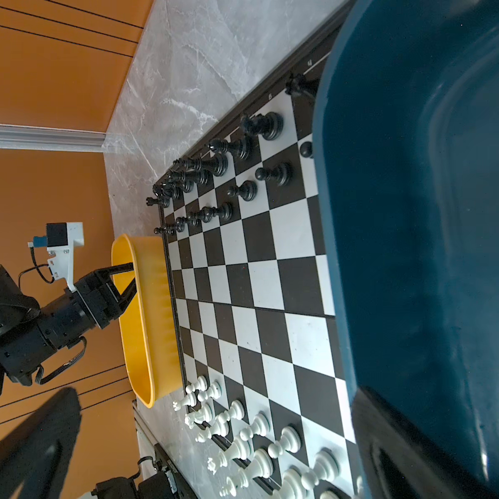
1. How far is it, along the gripper's heading, from the fingertips to the dark blue tray at column 473, row 259?
a. 96 mm
b. 10 mm
c. 46 mm
d. 22 mm
c. 46 mm
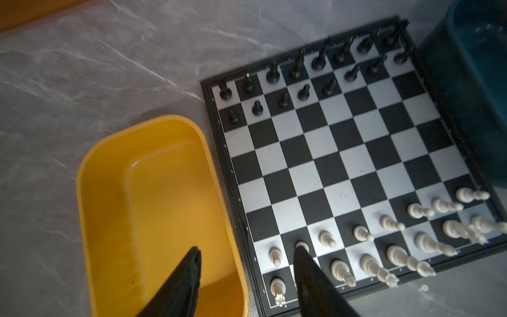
2. How far is it, along the gripper's heading, from the fingertips to the empty yellow tray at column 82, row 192?
a. 111 mm
b. 55 mm
c. 224 mm
d. 27 mm
a. 111 mm
